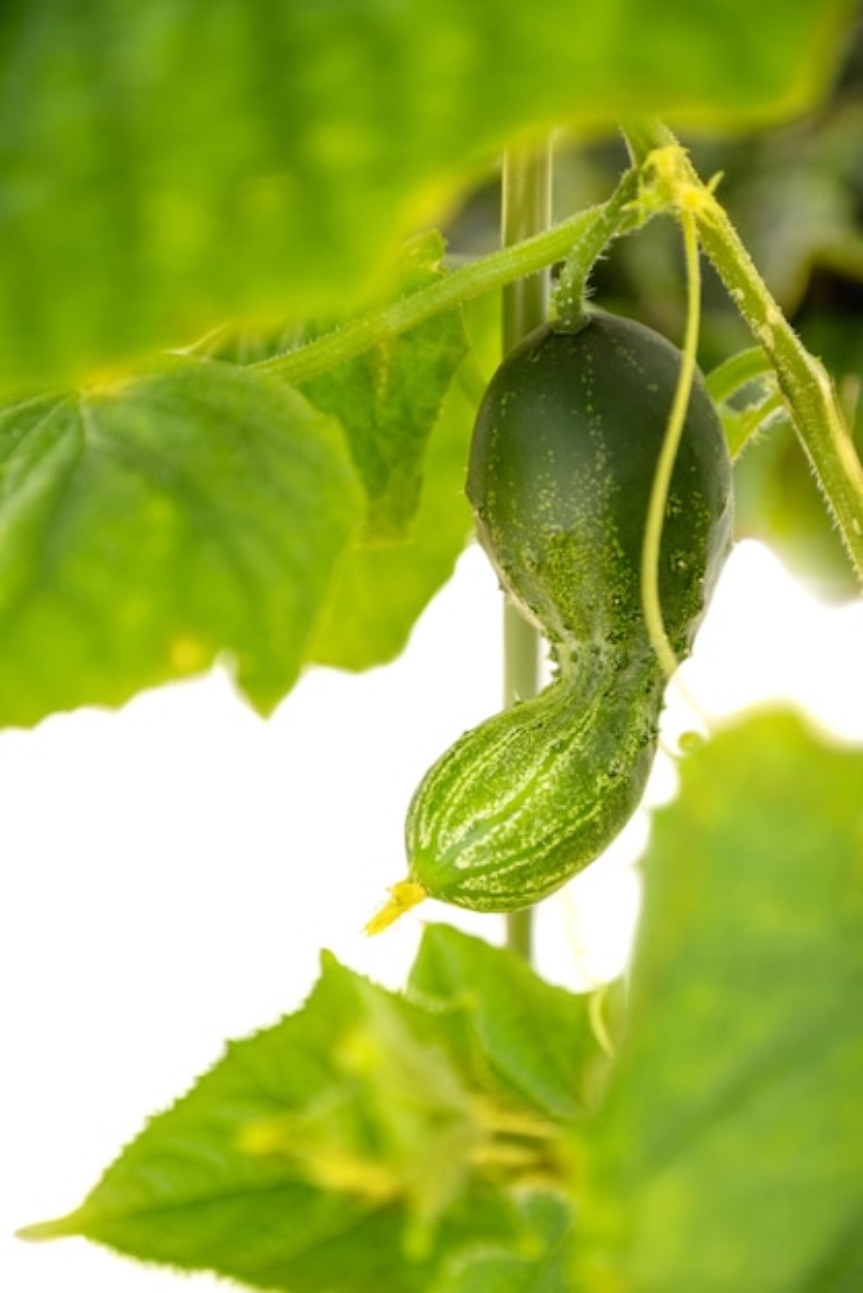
<question>Estimate depth: the surface at (349, 645). Use cm. Round it.</question>
<answer>56 cm</answer>
<question>Estimate depth: the surface at (859, 1075). Use cm. Round it.</question>
<answer>30 cm</answer>
<question>Estimate depth: the young cucumber at (581, 604). Use cm. Round it.</question>
<answer>43 cm</answer>
<question>Estimate depth: the surface at (444, 862). Use cm. Round it.</question>
<answer>43 cm</answer>
<question>Estimate depth: the surface at (818, 965). Use cm. Round it.</question>
<answer>30 cm</answer>
<question>How far are the young cucumber at (581, 604) and the surface at (444, 862) from each other? Use cm. Round it.</question>
<answer>5 cm</answer>
<question>Not the pixel distance, the real one: how far is the surface at (859, 1075) from the surface at (349, 645)? Use cm. Round it.</question>
<answer>27 cm</answer>
